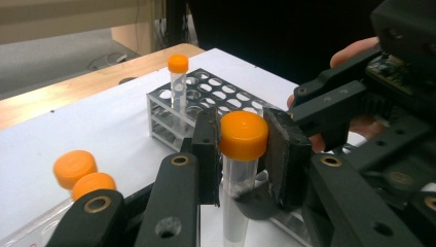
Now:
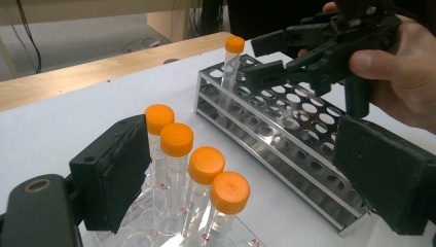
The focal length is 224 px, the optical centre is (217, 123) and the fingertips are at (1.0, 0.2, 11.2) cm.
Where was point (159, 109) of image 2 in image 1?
[75, 159]
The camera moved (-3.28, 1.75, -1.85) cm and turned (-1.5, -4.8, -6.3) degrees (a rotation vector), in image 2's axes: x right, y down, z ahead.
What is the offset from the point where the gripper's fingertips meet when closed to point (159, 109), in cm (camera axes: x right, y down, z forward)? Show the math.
Match in image 1: (75, 159)
Lens distortion: small
Corrected for the turn = (75, 159) rotated by (1.5, 4.8, 6.3) degrees = (98, 137)
Shift in x = 98 - 159 = -61 px
Pixels from centre = 98 - 217 = -119 px
Depth = (focal length * move right - pixels from centre * move ahead) / shift = (224 * (-3.28) - (-119) * (-1.85)) / (-61) = (-734.72 - 220.15) / (-61) = -954.87 / (-61) = 15.7 cm
Right of the camera = (x - centre x) * depth / focal length = (159 - 217) * 15.7 / 224 = -4.1 cm
Down from the camera = (y - centre y) * depth / focal length = (109 - 123) * 15.7 / 224 = -1.0 cm
Offset = (right, down, depth) - fingertips = (-4.1, -1.0, 15.7) - (1.0, 0.2, 11.2) = (-5.1, -1.2, 4.5) cm
Between the fingers? no
